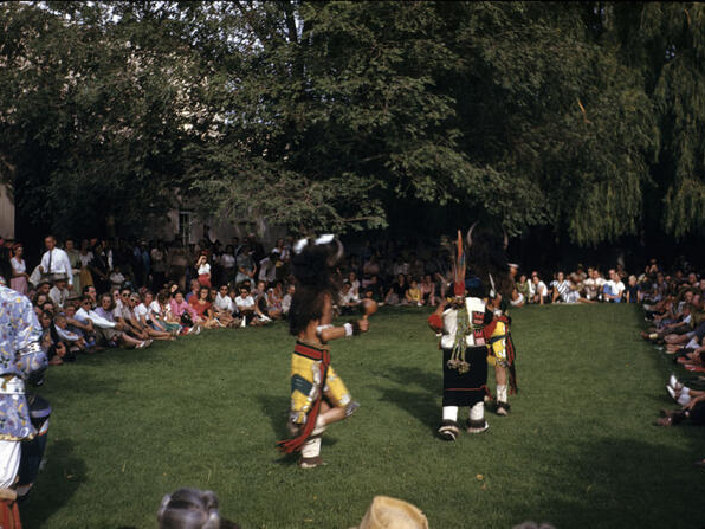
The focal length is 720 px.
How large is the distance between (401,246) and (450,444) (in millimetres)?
19139

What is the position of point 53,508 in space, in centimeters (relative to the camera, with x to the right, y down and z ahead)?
(-237, 193, 570)

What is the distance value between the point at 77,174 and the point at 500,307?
1288 cm

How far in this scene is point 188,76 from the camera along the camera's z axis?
17.6m

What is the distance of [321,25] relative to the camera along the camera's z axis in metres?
17.1

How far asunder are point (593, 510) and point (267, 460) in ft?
9.79

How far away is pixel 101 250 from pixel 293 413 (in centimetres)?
1300

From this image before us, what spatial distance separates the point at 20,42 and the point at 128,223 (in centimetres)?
554

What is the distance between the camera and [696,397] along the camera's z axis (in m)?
8.78

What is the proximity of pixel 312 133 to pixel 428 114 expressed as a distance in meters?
3.22

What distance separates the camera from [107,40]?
18224 millimetres

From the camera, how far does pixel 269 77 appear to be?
58.0 ft

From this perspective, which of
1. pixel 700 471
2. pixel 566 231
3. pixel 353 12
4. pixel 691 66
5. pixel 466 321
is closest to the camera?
pixel 700 471

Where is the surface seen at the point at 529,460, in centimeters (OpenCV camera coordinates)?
(168, 187, 686)

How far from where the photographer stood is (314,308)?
22.0 feet

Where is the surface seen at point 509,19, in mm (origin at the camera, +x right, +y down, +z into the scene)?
(4276, -6680, 19648)

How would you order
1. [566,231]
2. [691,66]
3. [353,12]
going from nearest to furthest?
1. [353,12]
2. [691,66]
3. [566,231]

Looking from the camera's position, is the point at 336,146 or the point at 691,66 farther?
the point at 691,66

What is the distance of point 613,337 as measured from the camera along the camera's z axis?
50.1ft

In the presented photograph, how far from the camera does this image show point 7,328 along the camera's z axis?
4.53 m

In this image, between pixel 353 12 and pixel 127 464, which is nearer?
pixel 127 464

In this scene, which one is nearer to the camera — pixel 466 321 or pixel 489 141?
pixel 466 321

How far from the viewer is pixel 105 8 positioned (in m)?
18.8
